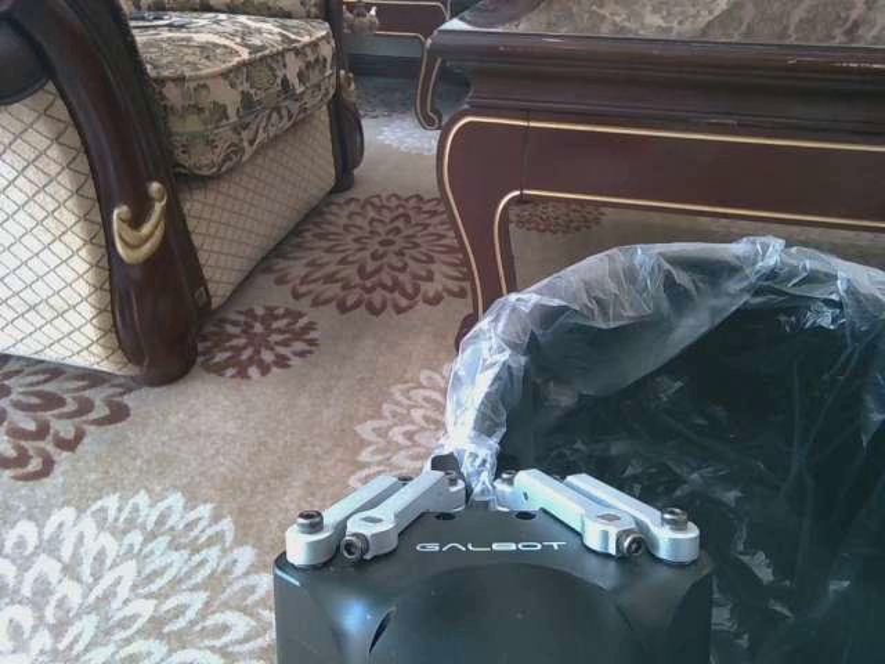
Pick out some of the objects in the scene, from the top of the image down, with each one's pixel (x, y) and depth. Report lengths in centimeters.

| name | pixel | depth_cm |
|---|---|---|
| dark wooden coffee table | [752, 112] | 62.2 |
| beige floral sofa | [152, 152] | 75.2 |

